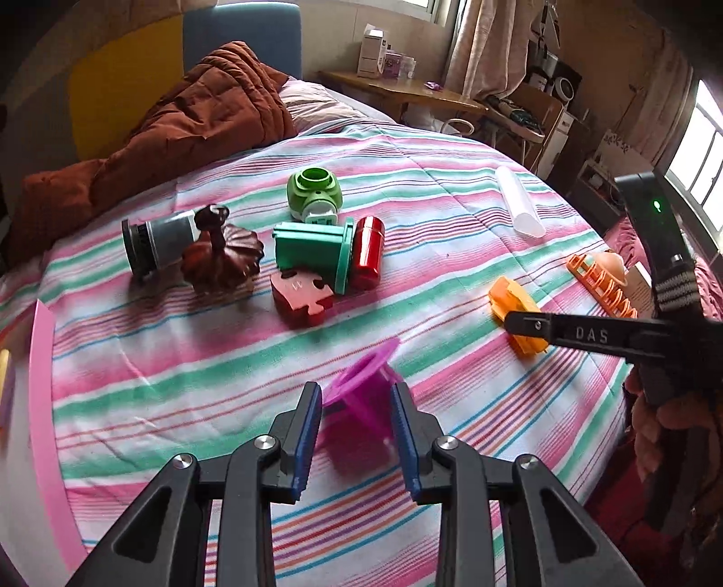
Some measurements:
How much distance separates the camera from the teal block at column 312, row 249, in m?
0.193 m.
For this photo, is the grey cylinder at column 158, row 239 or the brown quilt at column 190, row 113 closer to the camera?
The grey cylinder.
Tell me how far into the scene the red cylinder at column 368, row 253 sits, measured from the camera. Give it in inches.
8.0 in.
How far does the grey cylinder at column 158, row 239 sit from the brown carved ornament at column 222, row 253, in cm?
6.1 cm.
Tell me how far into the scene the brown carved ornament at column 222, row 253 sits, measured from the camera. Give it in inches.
6.7 in.
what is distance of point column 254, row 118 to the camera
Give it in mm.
308 mm.
